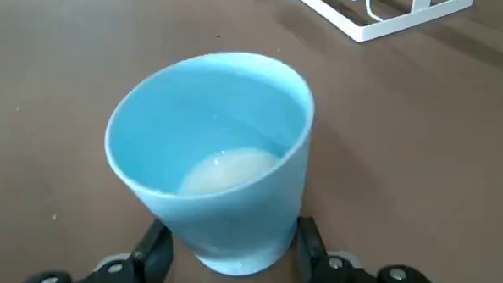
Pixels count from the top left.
How far forward must the end effector still travel before its fingertips come level with the cup? Round it.

2 cm

Would the tool's pointing direction hit within 1 cm of the cup?

no

